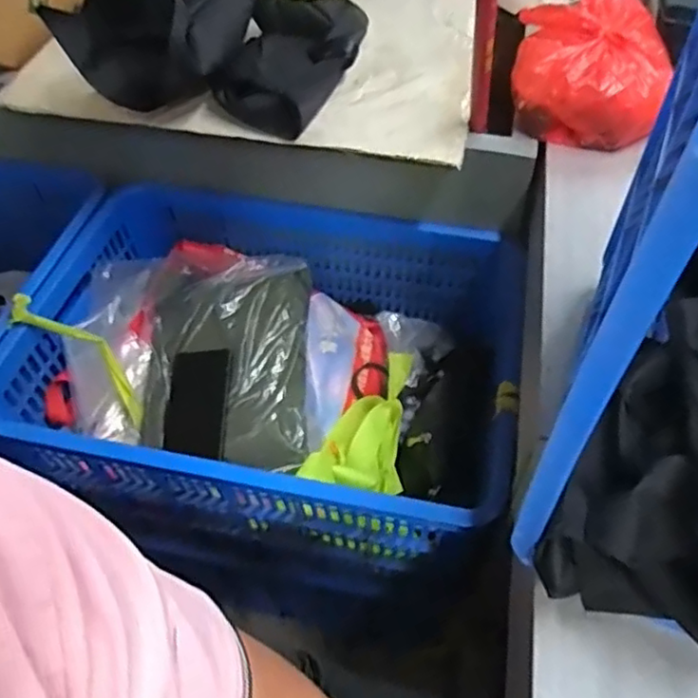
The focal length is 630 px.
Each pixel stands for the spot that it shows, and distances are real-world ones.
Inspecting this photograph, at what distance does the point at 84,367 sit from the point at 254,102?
1.352 feet

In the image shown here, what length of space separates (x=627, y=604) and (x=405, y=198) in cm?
58.1

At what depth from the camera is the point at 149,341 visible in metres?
0.92

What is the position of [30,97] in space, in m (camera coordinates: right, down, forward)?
(-0.399, -0.322, 0.803)

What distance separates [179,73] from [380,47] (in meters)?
0.32

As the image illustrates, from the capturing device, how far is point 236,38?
0.78m

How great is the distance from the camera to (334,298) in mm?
1016

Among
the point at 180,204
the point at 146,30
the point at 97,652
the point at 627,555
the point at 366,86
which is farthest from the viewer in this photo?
the point at 180,204

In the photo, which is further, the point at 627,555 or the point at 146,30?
the point at 146,30

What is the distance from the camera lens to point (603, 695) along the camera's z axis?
41.7cm

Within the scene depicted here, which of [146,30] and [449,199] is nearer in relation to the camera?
[146,30]

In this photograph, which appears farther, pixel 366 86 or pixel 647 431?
pixel 366 86

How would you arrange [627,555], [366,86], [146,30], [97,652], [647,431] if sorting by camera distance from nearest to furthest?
1. [97,652]
2. [627,555]
3. [647,431]
4. [146,30]
5. [366,86]

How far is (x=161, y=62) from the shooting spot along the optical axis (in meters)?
0.70

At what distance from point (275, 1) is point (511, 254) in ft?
1.56

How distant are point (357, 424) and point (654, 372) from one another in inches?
19.41

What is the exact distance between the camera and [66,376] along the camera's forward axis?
2.799 feet

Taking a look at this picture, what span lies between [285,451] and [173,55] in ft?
1.60

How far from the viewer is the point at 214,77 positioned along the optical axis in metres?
0.75

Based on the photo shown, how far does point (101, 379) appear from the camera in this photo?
0.88 meters

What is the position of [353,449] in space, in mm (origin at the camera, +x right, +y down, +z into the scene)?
(9, 126, 835)

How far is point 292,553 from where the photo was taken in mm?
848

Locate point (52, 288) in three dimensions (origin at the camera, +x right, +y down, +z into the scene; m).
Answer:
(-0.391, -0.086, 0.869)
